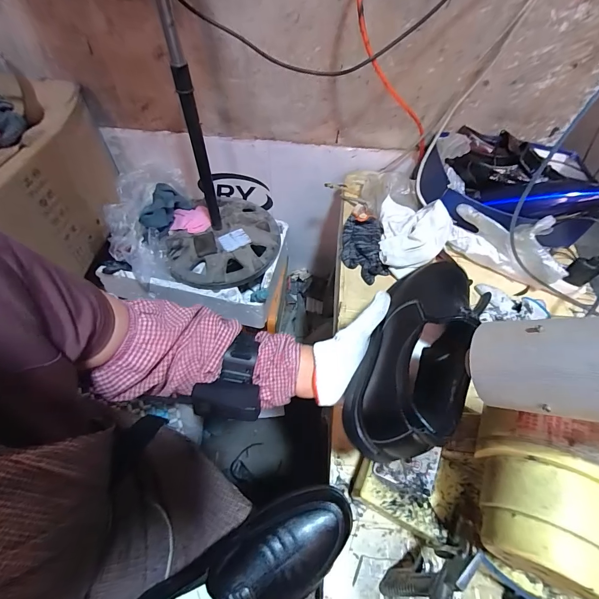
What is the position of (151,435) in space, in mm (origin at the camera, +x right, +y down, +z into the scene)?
(-202, 187, 453)

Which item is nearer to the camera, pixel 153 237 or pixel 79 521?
pixel 79 521

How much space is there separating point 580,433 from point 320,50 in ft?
2.382

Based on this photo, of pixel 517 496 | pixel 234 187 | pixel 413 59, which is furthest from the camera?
pixel 234 187

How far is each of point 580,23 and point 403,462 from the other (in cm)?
78.6

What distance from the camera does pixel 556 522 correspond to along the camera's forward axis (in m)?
0.258

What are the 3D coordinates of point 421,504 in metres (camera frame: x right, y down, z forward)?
(0.141, 0.237, 0.384)

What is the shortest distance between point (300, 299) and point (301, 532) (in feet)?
2.730

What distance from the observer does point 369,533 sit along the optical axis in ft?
1.353

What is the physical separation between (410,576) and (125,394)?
0.360m

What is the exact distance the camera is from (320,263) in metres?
1.131

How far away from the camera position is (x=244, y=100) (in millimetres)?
733

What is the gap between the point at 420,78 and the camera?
0.666 meters

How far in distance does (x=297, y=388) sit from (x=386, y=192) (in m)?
0.514

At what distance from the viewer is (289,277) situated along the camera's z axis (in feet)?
3.840

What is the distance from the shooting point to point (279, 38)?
2.058 ft

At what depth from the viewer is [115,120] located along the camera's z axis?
79.1cm

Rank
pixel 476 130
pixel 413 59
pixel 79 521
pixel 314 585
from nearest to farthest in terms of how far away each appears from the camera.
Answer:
pixel 79 521 < pixel 314 585 < pixel 413 59 < pixel 476 130

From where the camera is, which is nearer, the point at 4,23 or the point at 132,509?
the point at 132,509

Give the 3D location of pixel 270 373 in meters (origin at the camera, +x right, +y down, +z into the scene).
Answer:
(-0.031, 0.079, 0.354)

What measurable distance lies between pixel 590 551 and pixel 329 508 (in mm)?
227

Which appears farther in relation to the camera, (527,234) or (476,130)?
(476,130)

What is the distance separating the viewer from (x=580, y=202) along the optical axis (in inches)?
22.36
